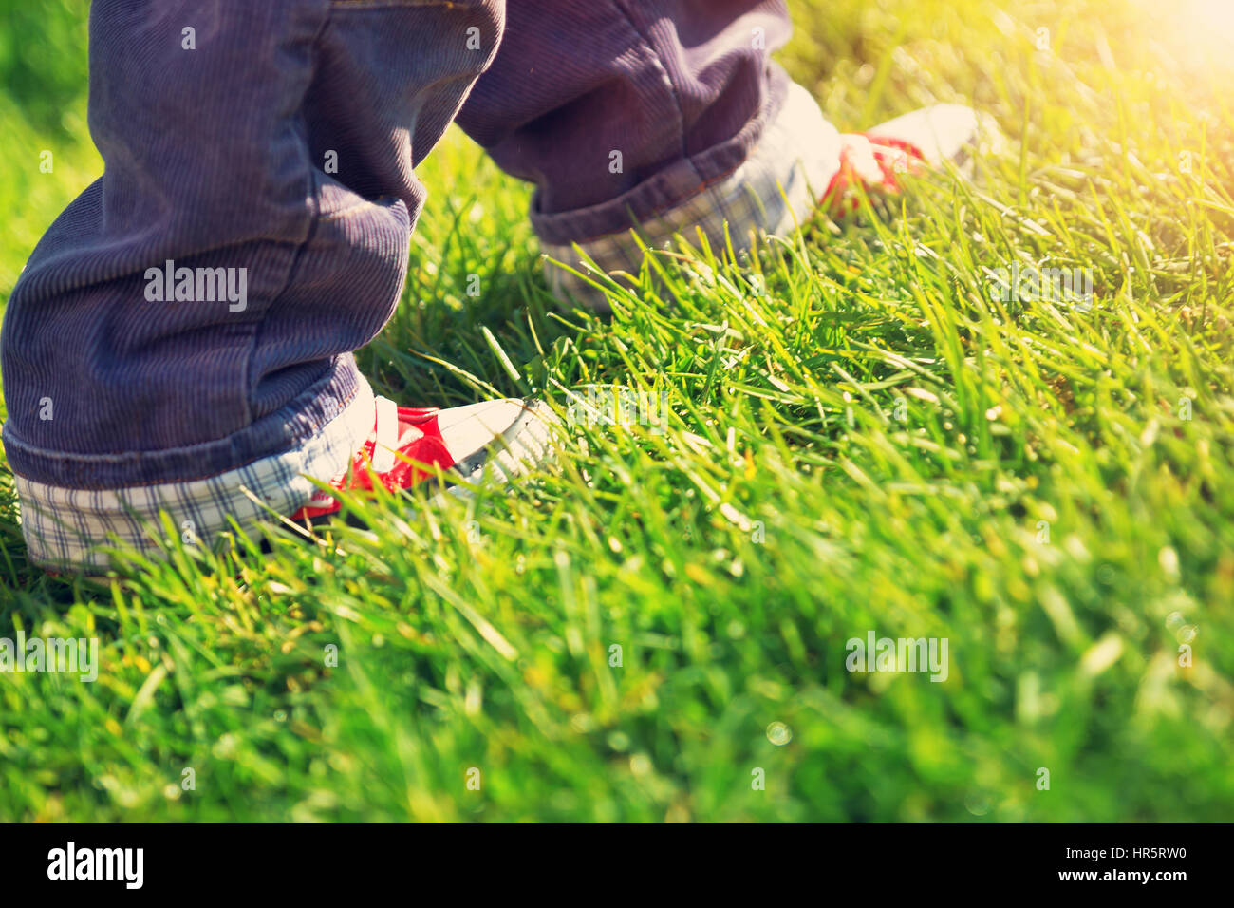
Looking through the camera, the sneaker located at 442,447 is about 443 mm away.
